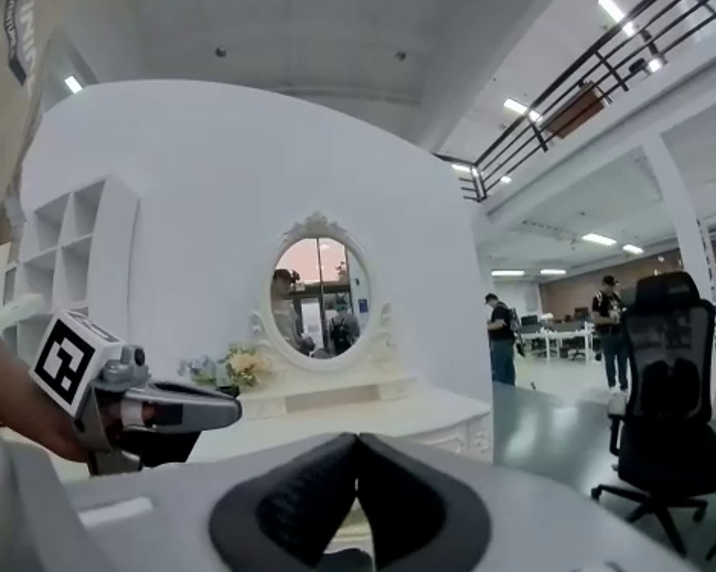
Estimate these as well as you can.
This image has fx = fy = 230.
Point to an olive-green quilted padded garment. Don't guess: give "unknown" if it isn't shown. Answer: unknown
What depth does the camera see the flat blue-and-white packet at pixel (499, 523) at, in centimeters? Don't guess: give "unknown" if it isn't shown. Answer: unknown
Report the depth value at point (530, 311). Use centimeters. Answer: 528.9 cm.
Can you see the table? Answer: Yes.
